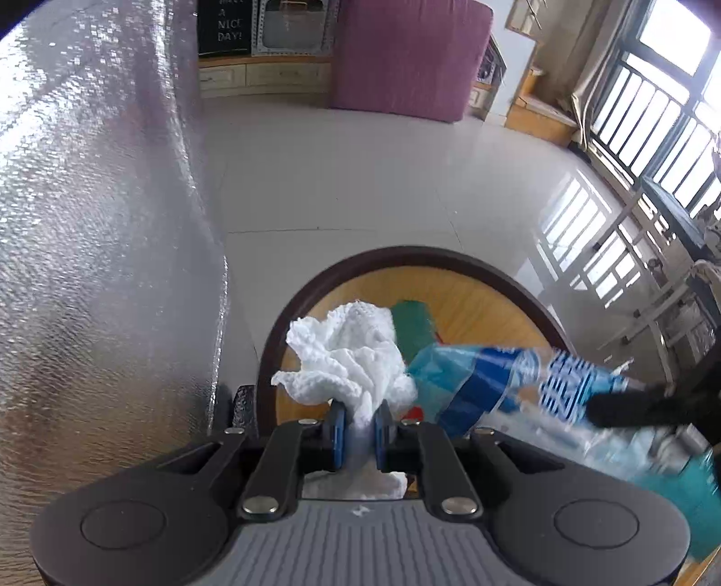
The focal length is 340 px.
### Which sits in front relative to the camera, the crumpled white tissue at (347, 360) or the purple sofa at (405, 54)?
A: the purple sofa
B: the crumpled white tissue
B

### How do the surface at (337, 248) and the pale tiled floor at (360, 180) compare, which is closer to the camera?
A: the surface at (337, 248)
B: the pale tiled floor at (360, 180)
A

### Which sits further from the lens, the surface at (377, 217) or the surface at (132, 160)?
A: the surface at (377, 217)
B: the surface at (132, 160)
A

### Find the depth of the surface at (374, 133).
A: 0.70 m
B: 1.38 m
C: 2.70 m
B

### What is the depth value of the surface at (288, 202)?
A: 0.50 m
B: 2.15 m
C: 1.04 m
C

